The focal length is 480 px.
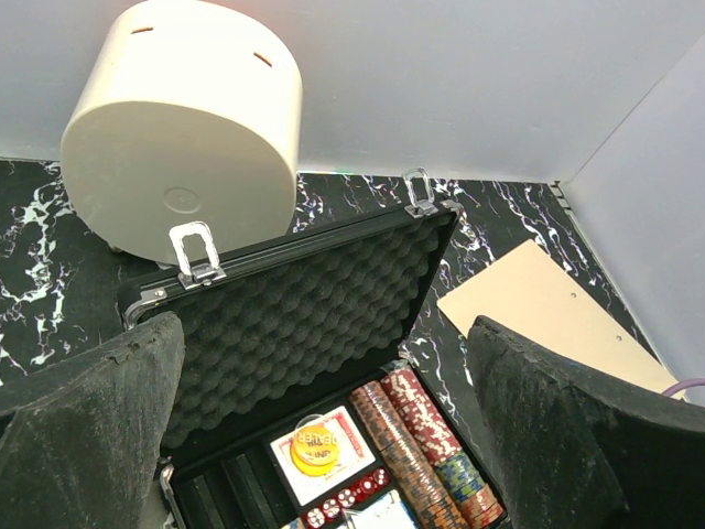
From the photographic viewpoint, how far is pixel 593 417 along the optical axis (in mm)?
80

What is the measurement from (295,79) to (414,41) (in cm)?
20.6

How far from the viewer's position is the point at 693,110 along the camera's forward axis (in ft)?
2.461

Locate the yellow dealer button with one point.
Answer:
[317,449]

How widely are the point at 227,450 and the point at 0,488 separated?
40.6cm

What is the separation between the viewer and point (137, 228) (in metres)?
0.505

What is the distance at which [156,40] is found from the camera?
16.83 inches

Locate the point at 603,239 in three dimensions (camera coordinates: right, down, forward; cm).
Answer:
(46.2, -4.6, 89.6)

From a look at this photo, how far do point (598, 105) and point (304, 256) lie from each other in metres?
0.703

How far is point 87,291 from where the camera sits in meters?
0.522

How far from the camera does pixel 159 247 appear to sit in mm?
532

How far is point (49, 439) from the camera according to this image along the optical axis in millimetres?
75

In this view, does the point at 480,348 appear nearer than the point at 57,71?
Yes

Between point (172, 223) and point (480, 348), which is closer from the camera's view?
point (480, 348)

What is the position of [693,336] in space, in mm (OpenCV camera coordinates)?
(527, 112, 751)

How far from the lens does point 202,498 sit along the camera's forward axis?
1.406 feet

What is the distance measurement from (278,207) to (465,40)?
14.79 inches

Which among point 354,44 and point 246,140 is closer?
point 246,140
